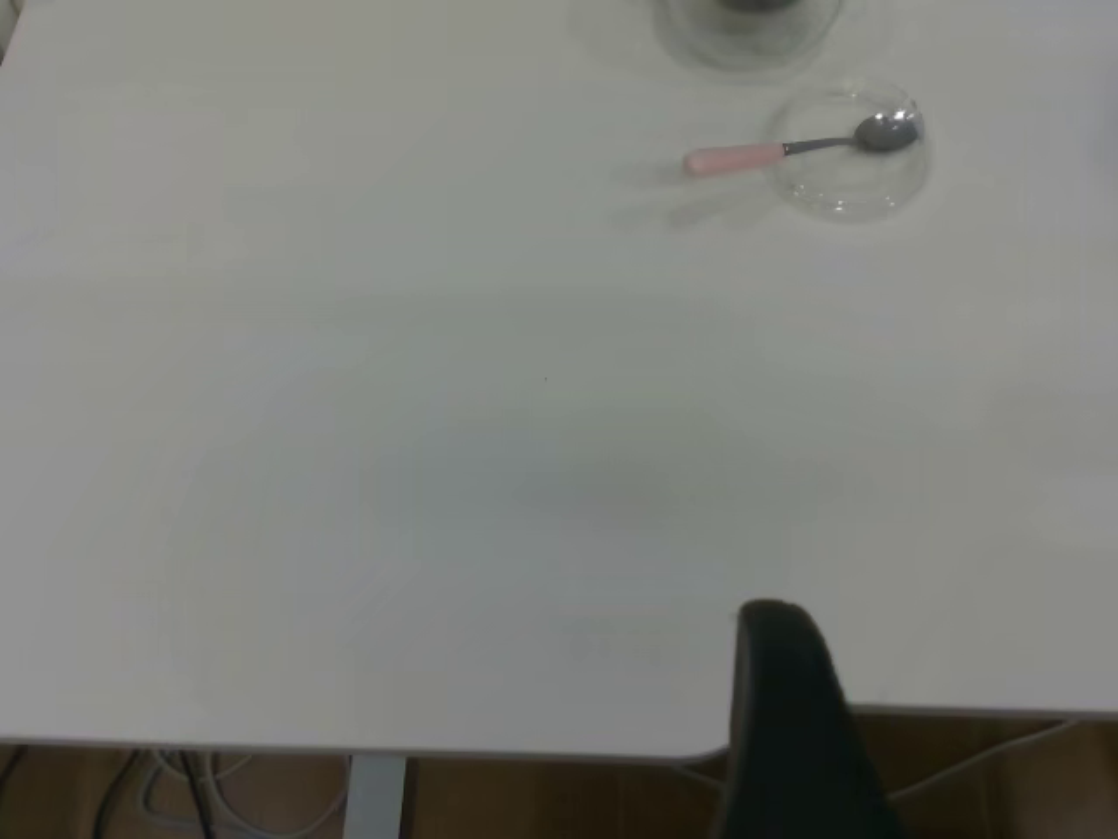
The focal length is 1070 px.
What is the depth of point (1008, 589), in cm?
47.7
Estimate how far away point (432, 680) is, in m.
0.47
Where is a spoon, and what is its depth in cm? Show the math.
Location: (886, 131)
Edges: (686, 158), (918, 129)
Size in pixels = sqrt((918 - 686)**2 + (158 - 129)**2) = 234 px
Physical size ~ 12.7 cm
Distance = focal length * physical size / size in pixels = 1070 * 12.7 / 234 = 58.1 cm
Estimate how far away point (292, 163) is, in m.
0.59
